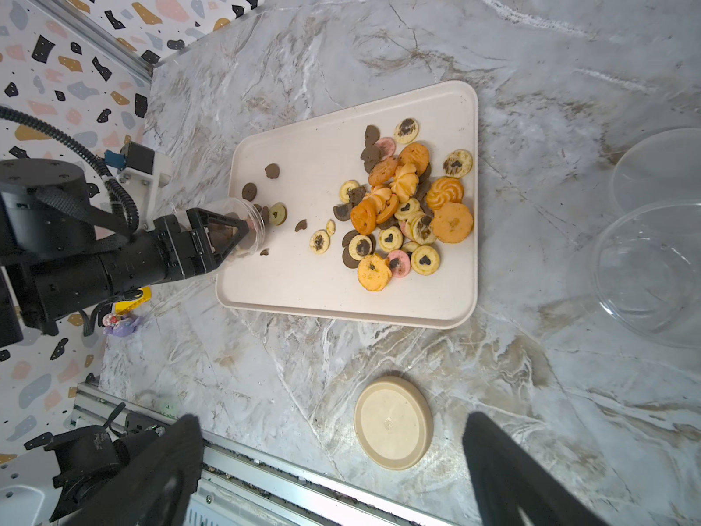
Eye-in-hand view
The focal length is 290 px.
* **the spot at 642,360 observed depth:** 256 mm
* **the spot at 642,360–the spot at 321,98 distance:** 463 mm
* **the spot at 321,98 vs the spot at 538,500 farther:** The spot at 321,98
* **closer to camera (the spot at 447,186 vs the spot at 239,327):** The spot at 447,186
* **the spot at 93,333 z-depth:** 643 mm
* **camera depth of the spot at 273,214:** 442 mm
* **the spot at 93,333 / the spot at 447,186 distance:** 798 mm
